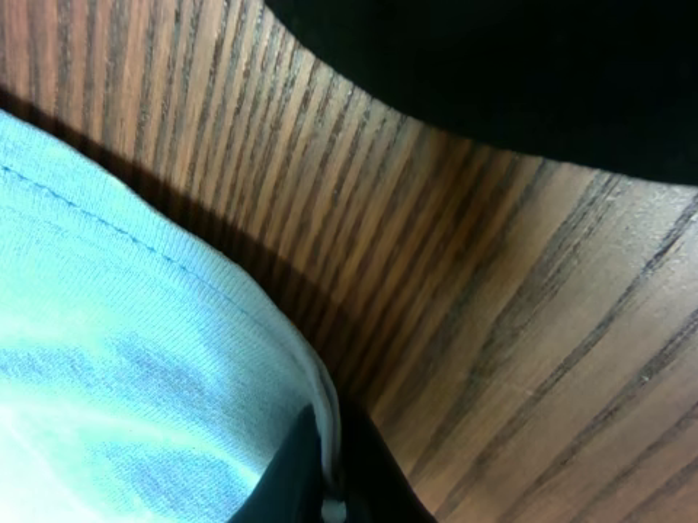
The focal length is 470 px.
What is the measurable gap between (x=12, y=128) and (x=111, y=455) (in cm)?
8.0

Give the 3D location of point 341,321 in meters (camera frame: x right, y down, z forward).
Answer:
(-0.001, 0.011, 0.084)

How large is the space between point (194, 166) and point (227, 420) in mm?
51

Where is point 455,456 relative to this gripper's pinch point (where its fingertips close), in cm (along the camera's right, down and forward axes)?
(2.5, 0.5, 0.1)

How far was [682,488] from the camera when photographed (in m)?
0.089

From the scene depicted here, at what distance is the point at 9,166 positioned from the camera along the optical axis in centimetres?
7.8

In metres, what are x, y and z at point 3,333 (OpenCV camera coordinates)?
(-0.074, 0.015, 0.098)

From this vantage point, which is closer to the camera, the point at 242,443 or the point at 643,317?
the point at 643,317

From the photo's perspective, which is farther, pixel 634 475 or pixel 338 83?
pixel 634 475

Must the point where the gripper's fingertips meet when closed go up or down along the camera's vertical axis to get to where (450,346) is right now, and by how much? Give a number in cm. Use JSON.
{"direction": "up", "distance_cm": 2.0}

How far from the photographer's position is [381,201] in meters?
0.072

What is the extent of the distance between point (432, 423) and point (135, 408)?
0.062 m

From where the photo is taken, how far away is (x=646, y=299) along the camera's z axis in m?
0.072

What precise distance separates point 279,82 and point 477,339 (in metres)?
0.052

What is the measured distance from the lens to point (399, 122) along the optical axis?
65 millimetres

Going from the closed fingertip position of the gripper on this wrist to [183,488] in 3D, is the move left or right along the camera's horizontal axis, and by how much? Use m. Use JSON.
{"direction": "left", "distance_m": 0.036}

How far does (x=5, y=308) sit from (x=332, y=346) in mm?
67

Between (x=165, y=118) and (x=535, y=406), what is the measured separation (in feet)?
0.260

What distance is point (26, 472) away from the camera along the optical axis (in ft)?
0.419

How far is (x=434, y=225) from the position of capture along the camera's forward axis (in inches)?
2.84

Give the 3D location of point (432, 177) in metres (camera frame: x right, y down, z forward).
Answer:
(0.012, -0.012, 0.068)

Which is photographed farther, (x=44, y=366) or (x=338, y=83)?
(x=44, y=366)

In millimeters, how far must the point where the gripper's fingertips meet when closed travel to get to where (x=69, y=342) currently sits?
57

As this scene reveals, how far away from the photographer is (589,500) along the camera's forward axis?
95 millimetres

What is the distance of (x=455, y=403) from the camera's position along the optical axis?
0.089 m
